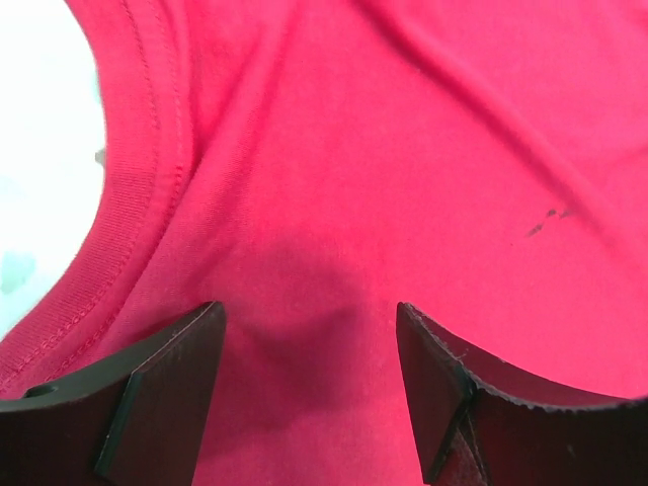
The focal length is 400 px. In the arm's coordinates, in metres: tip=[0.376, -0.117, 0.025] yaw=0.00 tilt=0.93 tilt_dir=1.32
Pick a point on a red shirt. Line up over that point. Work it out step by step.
Red shirt: pixel (322, 162)
Where the gripper would land: (300, 308)
Offset right in the picture ≈ 0.009 m
Offset up in the picture ≈ 0.060 m
Picture right, in the arm's axes = (cos(yaw), sin(yaw)) = (cos(0.00), sin(0.00)) = (1.000, 0.000)
Picture up, in the arm's axes = (-sin(yaw), cos(yaw)) = (0.000, 1.000)
Move = offset right × picture right + offset up × picture up = 0.009 × (1.000, 0.000) + 0.060 × (0.000, 1.000) = (0.009, 0.060) m
Target = tip + move = (0.376, -0.117) + (0.009, 0.060) = (0.385, -0.057) m
Distance to move = √(0.009² + 0.060²) = 0.061 m
Lined up already (within 0.02 m)? 0.061 ≥ 0.02, so no
